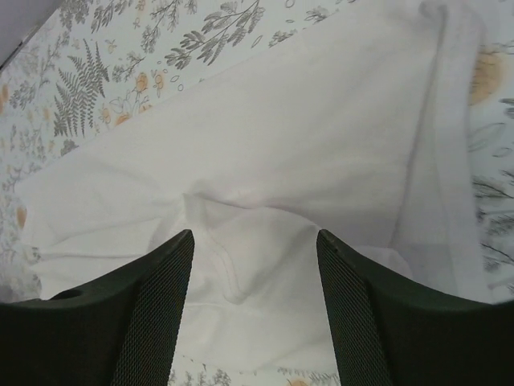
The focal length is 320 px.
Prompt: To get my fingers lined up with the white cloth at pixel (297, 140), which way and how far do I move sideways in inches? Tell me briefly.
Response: Roughly 1 inch right.

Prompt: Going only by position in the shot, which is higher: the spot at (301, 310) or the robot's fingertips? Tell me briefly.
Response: In the shot, the robot's fingertips appear higher than the spot at (301, 310).

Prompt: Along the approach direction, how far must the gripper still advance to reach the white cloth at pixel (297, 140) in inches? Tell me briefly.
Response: Looks like 3 inches.

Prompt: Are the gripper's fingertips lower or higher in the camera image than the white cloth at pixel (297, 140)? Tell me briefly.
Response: The gripper's fingertips are lower in the camera image.

